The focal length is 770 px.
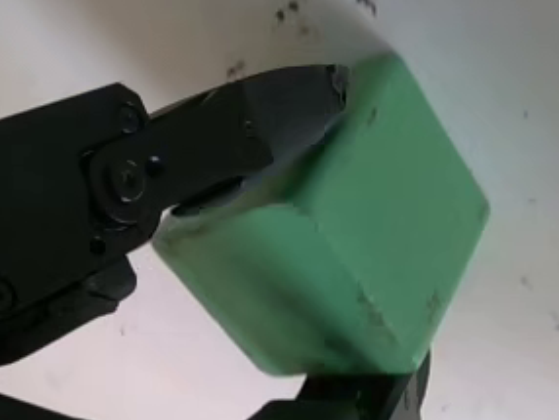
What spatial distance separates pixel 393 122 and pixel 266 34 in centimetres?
4.3

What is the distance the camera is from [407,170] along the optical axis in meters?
0.152

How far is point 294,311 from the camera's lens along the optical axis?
0.149 m

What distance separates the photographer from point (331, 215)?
13.4 centimetres

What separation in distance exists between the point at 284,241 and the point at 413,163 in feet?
0.113

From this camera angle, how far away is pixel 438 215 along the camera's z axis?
0.159m

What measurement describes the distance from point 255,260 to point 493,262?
0.078 metres

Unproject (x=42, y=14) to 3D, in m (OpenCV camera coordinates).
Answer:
(-0.064, -0.052, 0.208)

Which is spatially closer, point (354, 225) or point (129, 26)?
point (354, 225)

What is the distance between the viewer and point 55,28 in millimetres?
209

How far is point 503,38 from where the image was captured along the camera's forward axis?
156mm

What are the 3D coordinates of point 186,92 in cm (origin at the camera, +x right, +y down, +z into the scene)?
(-2.4, -3.0, 20.3)

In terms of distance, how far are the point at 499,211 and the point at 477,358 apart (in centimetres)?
5.8

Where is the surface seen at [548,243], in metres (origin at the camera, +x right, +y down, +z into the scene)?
(0.062, 0.008, 0.184)

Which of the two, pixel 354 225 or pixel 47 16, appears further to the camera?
pixel 47 16

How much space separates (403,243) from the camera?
148 mm

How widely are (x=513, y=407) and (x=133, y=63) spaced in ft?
0.487

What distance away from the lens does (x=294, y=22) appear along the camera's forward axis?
0.573ft

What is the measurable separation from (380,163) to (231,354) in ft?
0.533

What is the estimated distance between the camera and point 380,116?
0.489ft
